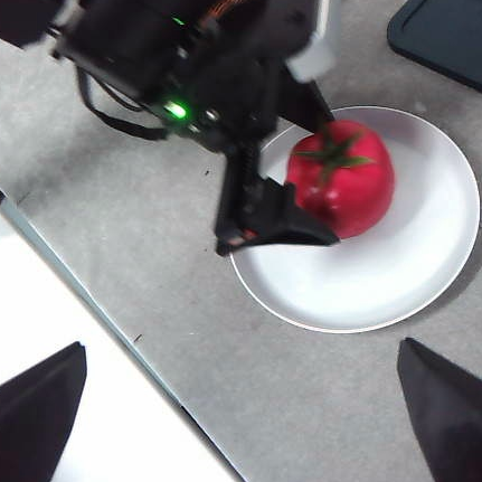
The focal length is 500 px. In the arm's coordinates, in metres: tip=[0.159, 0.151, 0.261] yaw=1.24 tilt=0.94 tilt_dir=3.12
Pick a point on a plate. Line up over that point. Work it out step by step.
Plate: at (403, 271)
Where the gripper would land: (387, 453)
Offset right in the picture ≈ 0.028 m
Offset up in the picture ≈ 0.119 m
Picture right, in the arm's axes = (cos(yaw), sin(yaw)) = (cos(1.24), sin(1.24)) = (0.325, 0.946)
Picture up, in the arm's axes = (-sin(yaw), cos(yaw)) = (-0.946, 0.325)
Move = offset right · picture right + offset up · picture up = 0.028 · (0.325, 0.946) + 0.119 · (-0.946, 0.325) = (-0.103, 0.065) m
New position = tip + move = (0.159, 0.151) + (-0.103, 0.065) = (0.056, 0.216) m
Length of the move = √((-0.103)² + 0.065²) = 0.122 m
Lined up before the move (within 0.02 m)? 0.122 ≥ 0.02, so no
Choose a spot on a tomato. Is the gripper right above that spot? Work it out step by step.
Tomato: at (341, 181)
Where the gripper would land: (387, 453)
Offset right in the picture ≈ 0.002 m
Offset up in the picture ≈ 0.160 m
Picture right, in the arm's axes = (cos(yaw), sin(yaw)) = (cos(1.24), sin(1.24)) = (0.325, 0.946)
Picture up, in the arm's axes = (-sin(yaw), cos(yaw)) = (-0.946, 0.325)
Move = offset right · picture right + offset up · picture up = 0.002 · (0.325, 0.946) + 0.160 · (-0.946, 0.325) = (-0.151, 0.054) m
New position = tip + move = (0.159, 0.151) + (-0.151, 0.054) = (0.008, 0.205) m
Length of the move = √((-0.151)² + 0.054²) = 0.160 m
Lined up (within 0.02 m)? 0.160 ≥ 0.02, so no
